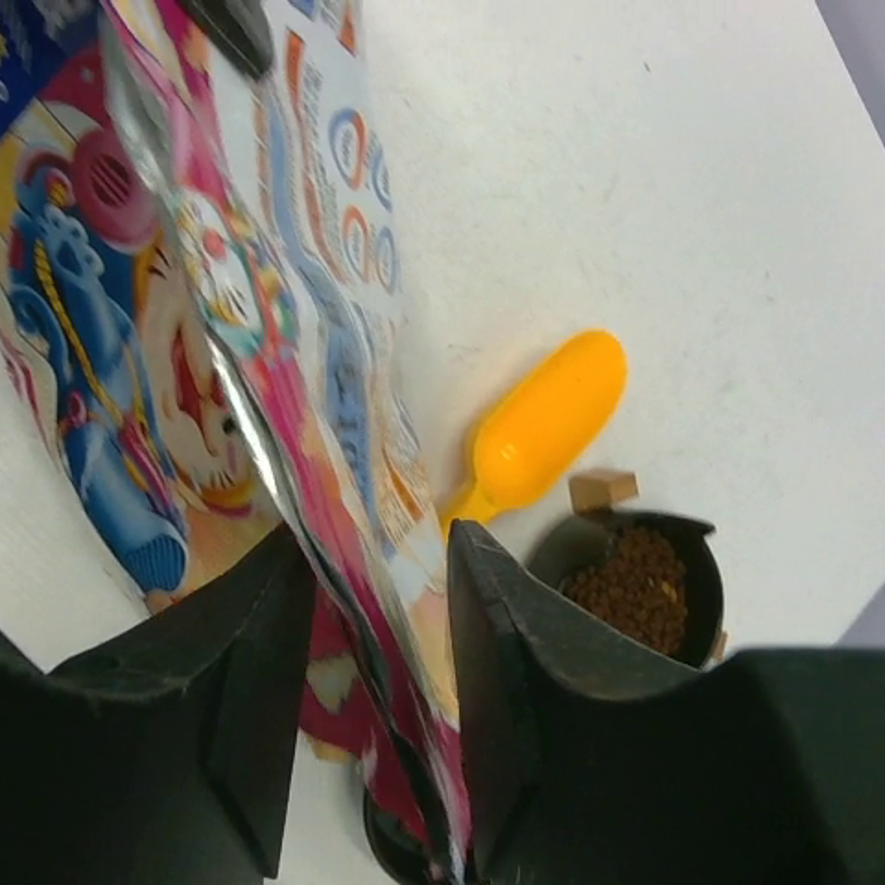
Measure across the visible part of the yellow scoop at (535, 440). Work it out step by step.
Actual span ≈ 5.8 cm
Opposite edges: (498, 403), (564, 469)
Span in pixels = sqrt((564 - 498)^2 + (469 - 403)^2) = 93 px
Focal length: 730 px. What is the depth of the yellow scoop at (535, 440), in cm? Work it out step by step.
Distance = focal length * actual span / span in pixels = 730 * 5.8 / 93 = 45.5 cm
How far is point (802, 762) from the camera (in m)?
0.031
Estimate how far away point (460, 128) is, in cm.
44.5
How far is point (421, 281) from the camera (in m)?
0.440
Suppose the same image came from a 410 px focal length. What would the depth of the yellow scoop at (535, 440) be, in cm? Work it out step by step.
Distance = focal length * actual span / span in pixels = 410 * 5.8 / 93 = 25.6 cm
